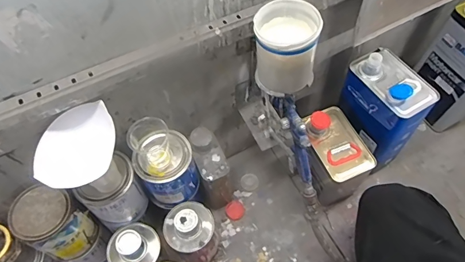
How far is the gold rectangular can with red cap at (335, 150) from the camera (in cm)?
85.1
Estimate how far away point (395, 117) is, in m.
0.783
